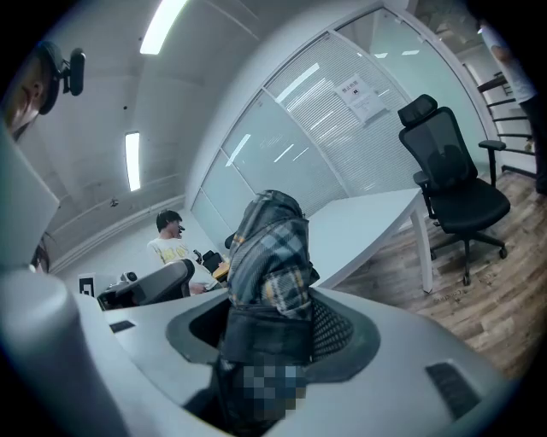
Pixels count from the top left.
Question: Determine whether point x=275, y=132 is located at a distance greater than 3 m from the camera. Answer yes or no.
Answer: No

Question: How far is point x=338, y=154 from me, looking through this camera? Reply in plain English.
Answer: It's roughly 1.18 m from the lens.

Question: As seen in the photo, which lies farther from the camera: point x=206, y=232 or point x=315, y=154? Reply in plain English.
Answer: Point x=206, y=232 is further.

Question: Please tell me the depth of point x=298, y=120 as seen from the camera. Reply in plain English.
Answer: Roughly 1.20 m from the viewpoint.

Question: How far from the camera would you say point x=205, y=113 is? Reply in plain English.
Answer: About 1.61 m.

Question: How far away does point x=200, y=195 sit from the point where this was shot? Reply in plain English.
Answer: That's 2.48 m.

